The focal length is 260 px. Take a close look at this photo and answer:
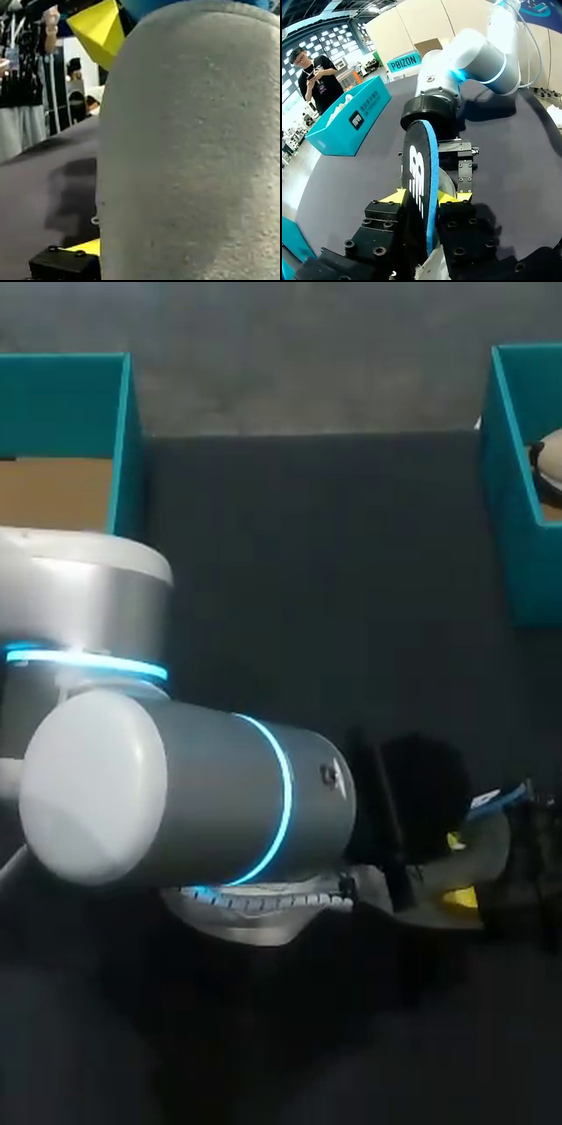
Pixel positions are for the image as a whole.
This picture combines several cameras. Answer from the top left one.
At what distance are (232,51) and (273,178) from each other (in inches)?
1.23

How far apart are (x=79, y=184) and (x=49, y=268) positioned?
0.211m

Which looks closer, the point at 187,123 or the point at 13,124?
the point at 187,123

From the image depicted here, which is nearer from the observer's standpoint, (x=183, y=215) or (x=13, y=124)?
(x=183, y=215)

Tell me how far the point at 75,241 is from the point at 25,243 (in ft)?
0.146

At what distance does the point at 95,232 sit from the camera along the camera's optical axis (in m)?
0.196

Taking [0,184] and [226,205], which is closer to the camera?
[226,205]

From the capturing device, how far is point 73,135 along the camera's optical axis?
52.1 centimetres

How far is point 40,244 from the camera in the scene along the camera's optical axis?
0.184 meters

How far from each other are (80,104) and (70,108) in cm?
24.1

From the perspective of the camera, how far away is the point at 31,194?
27.5cm

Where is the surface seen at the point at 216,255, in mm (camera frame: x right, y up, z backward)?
(16, -26, -52)

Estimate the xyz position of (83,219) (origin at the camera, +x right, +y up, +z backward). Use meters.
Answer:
(-0.051, -0.066, -0.215)

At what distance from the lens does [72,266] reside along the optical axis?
0.270 ft

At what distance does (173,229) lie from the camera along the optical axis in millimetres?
57

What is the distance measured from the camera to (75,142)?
1.551 ft

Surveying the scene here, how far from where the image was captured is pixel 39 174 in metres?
0.332
